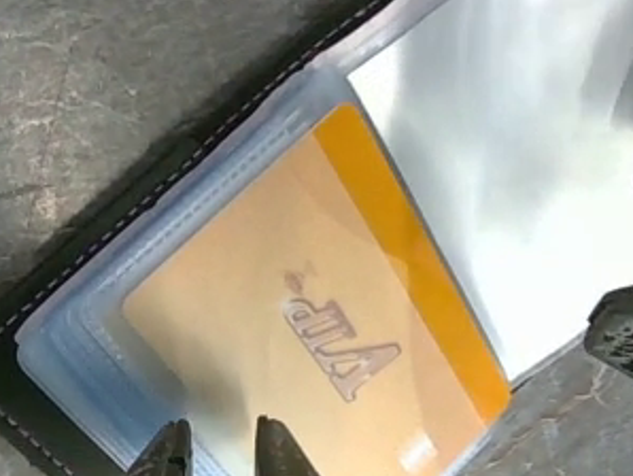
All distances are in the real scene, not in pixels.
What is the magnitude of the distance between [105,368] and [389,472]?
7.1 centimetres

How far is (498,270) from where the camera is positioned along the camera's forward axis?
0.598 feet

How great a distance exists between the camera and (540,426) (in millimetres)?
220

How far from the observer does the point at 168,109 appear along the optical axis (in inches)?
5.64

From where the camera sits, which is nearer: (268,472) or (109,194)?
(268,472)

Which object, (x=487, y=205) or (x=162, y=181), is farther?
(x=487, y=205)

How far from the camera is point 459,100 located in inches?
6.45

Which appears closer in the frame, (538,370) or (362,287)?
(362,287)

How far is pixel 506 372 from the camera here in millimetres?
195

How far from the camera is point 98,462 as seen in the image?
146 mm

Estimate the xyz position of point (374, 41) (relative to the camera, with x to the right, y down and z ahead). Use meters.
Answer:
(0.010, -0.034, 0.155)

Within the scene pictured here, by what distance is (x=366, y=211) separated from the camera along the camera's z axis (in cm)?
15.7

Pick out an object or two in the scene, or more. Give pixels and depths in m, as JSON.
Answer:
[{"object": "yellow-orange credit card", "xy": [283, 347], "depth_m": 0.154}]

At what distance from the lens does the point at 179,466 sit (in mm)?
118

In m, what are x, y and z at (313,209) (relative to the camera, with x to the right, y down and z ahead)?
(-0.001, -0.005, 0.151)

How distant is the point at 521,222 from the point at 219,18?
77 millimetres

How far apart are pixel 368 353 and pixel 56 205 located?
2.65 inches

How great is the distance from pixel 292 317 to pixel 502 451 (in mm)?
89
